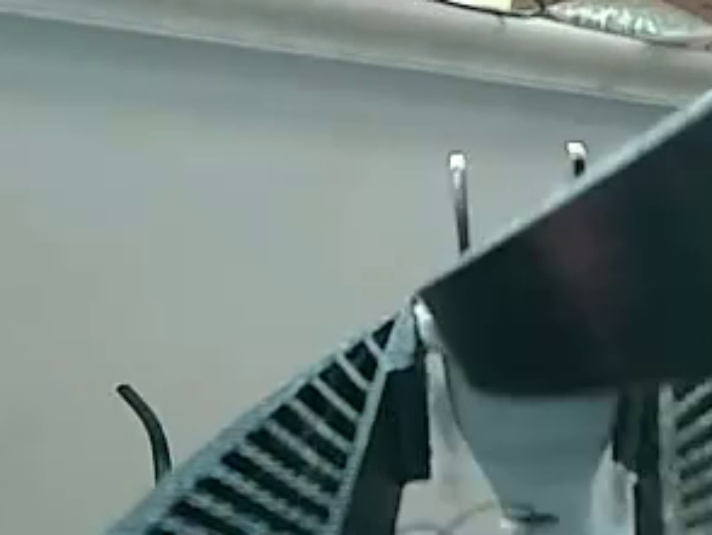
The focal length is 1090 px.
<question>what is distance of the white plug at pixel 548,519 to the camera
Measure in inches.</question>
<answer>approx. 5.3 in</answer>
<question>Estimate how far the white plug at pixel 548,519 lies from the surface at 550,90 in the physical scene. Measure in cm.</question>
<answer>approx. 40.5 cm</answer>
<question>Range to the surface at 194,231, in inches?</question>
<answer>approx. 19.2 in</answer>
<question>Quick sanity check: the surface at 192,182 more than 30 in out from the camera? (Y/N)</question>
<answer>N</answer>
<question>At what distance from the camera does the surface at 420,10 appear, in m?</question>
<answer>approx. 0.470 m</answer>
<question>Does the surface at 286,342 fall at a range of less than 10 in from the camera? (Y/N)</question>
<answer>N</answer>
